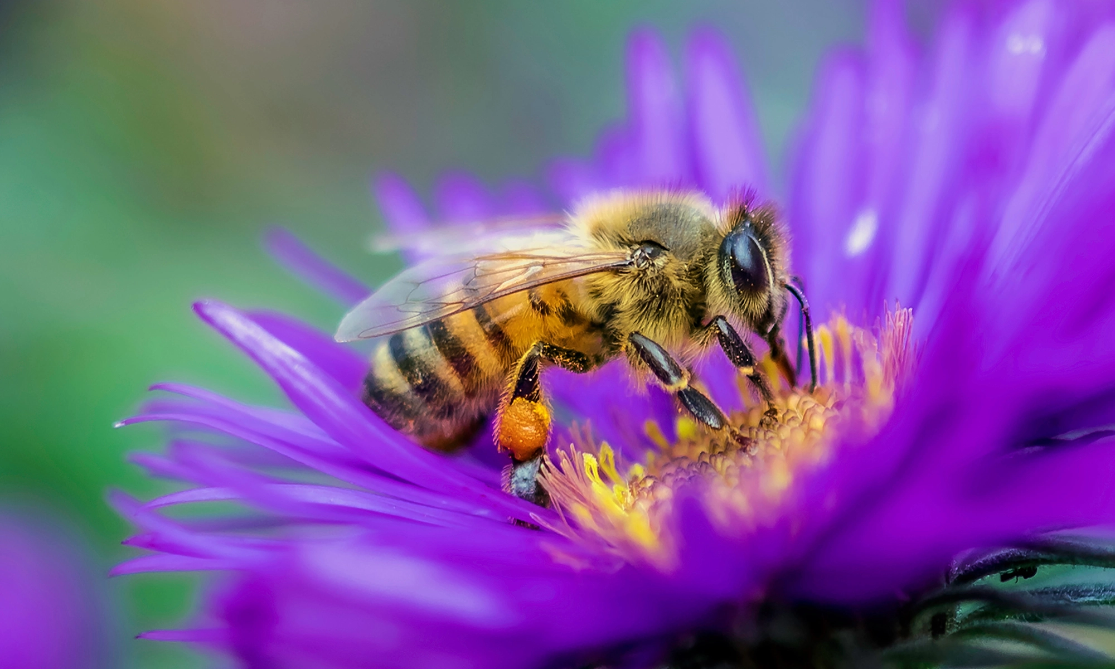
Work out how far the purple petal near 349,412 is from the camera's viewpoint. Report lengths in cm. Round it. 5 cm
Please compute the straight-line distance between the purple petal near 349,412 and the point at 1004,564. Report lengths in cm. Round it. 2 cm
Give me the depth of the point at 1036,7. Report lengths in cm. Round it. 6 cm
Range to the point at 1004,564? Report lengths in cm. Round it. 5 cm
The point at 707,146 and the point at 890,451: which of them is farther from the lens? The point at 707,146
